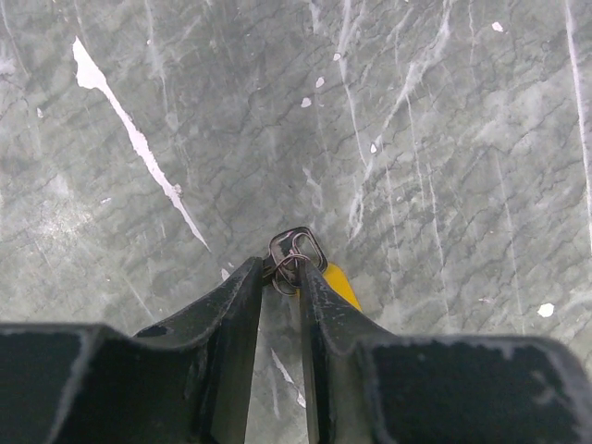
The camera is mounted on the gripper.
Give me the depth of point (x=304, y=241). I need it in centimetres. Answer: ~15.8 centimetres
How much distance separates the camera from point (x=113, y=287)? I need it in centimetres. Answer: ~15.3 centimetres
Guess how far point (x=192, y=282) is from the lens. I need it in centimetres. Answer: ~15.5 centimetres
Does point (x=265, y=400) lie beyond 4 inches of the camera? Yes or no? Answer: no
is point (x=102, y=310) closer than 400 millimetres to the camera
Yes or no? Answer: yes
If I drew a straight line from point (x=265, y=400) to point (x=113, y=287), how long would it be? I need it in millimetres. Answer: ~120 millimetres
